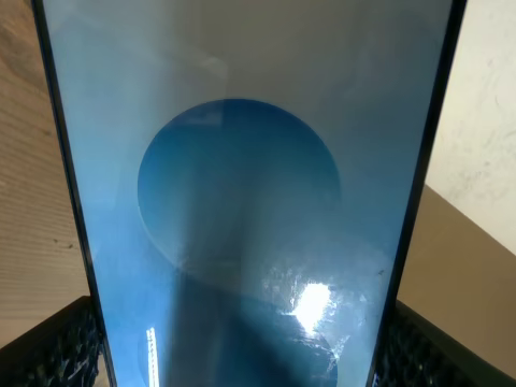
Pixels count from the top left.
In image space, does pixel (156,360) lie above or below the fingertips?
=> Below.
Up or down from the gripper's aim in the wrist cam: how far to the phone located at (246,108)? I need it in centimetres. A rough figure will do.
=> 6 centimeters up.
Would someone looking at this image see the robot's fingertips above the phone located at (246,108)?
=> No.
